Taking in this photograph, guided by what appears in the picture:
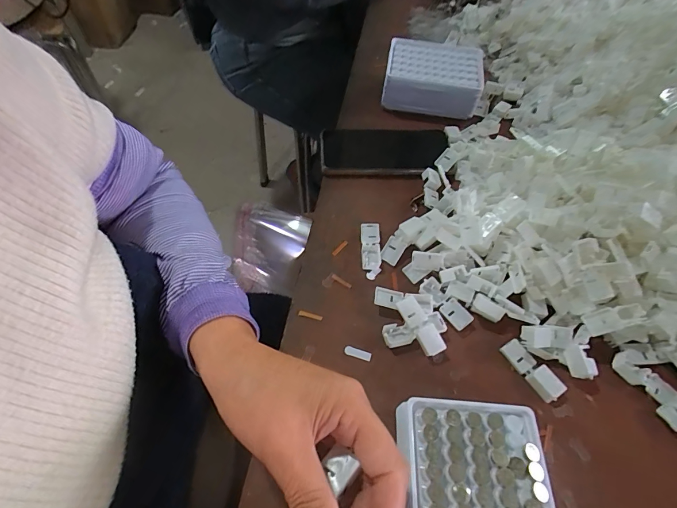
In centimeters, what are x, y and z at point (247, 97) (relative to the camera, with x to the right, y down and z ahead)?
(-23.3, -40.1, 93.6)

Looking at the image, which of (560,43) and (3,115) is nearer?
(3,115)

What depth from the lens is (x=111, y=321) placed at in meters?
0.22

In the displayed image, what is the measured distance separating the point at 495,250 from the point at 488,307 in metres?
0.07

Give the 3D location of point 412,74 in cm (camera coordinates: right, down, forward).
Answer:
(10.6, -25.6, 52.3)

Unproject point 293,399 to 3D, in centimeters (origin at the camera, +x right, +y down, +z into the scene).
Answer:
(-2.5, 8.2, 20.5)

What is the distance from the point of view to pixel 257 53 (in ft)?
2.77

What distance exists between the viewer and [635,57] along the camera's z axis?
1.765ft

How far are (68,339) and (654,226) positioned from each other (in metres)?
0.46

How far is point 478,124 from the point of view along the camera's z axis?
1.702ft

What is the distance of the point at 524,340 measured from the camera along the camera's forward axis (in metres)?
0.32

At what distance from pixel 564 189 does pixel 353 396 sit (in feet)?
1.09

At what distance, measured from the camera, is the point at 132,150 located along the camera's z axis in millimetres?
318

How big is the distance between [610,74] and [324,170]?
0.44 m

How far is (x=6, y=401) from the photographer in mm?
168

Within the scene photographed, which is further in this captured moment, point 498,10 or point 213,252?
point 498,10

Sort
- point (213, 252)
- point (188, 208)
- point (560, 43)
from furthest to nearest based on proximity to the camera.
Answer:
point (560, 43), point (188, 208), point (213, 252)

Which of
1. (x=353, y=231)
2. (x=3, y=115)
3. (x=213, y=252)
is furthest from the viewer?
(x=353, y=231)

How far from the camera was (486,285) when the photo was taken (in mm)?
348

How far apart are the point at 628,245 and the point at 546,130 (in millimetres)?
229

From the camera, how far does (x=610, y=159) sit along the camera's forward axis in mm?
393

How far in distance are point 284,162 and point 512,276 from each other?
1.48 meters

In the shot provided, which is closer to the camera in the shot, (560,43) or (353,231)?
(353,231)
